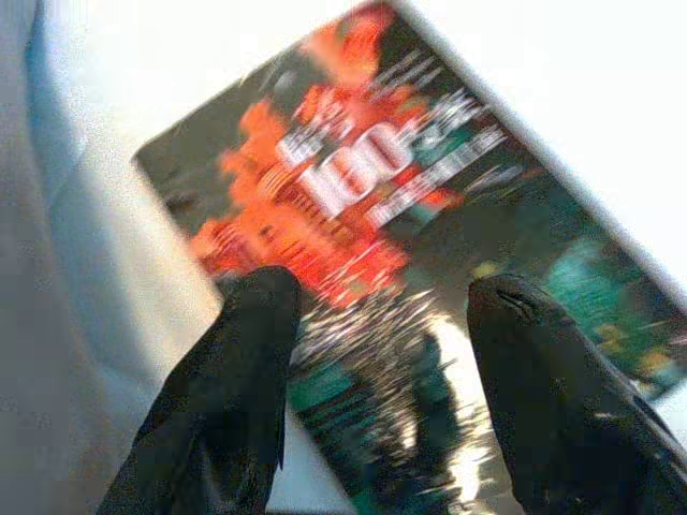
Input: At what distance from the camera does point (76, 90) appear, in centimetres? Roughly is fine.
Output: Point (76, 90) sits 22 cm from the camera.
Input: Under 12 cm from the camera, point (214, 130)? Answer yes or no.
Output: No
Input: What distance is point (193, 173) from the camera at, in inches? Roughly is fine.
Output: The estimated depth of point (193, 173) from the camera is 8 in.
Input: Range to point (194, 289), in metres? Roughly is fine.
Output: Point (194, 289) is at a depth of 0.19 m.
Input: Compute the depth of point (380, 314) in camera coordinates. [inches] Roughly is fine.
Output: The camera is separated from point (380, 314) by 7 in.
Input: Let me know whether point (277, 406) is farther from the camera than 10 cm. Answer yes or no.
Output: No
